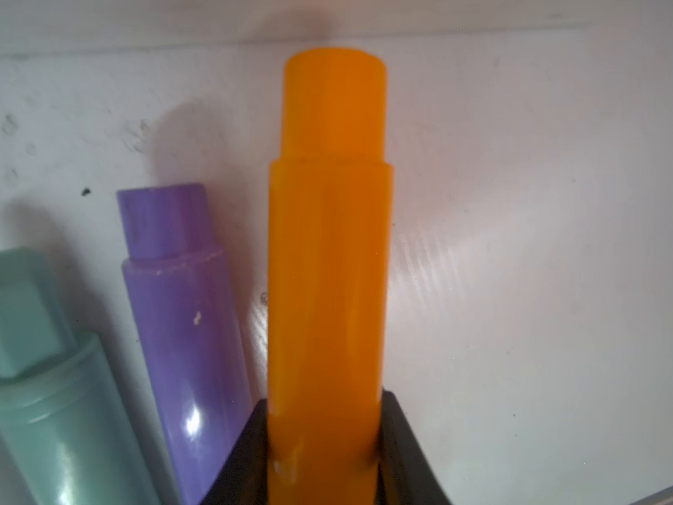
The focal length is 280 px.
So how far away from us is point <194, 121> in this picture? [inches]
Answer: about 3.6 inches
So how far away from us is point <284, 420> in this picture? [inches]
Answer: about 3.0 inches
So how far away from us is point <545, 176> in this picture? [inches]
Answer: about 4.7 inches
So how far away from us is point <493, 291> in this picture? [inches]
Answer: about 5.2 inches
